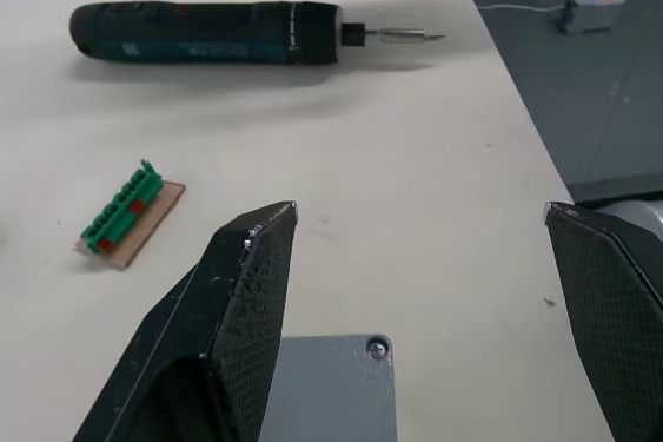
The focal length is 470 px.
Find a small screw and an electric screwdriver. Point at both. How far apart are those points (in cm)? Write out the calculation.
Small screw: at (378, 350), depth ~ 13.8 cm
Electric screwdriver: at (139, 32), depth ~ 27.8 cm
Gap in the image plane ~ 20.2 cm
Depth gap = 27.8 - 13.8 = 14.0 cm
Distance = sqrt(gap in the image plane**2 + depth gap**2) = sqrt(20.2**2 + 14.0**2) = 24.6 cm
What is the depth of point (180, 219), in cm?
23.3
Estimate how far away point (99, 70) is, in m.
0.301
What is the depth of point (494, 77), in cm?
30.9
